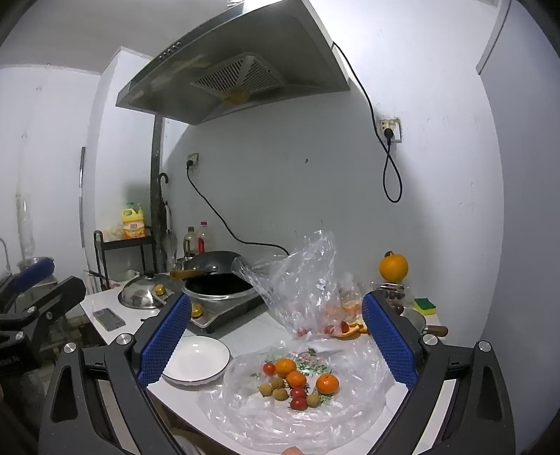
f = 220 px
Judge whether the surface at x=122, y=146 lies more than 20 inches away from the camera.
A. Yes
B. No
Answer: A.
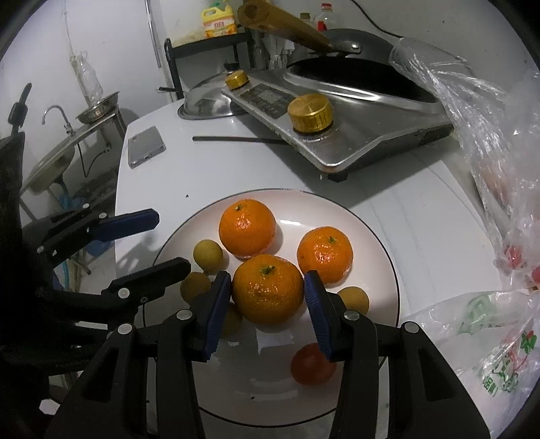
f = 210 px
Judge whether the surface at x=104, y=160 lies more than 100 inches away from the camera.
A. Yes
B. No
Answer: B.
